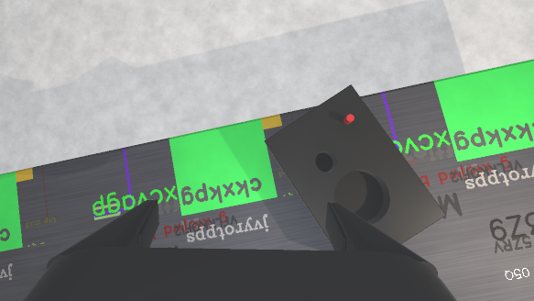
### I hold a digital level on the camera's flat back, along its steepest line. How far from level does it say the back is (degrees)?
5°

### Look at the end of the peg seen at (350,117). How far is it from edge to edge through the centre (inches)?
0.2 in

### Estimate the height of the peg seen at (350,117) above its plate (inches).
0.6 in

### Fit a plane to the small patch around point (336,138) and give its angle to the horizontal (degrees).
0°

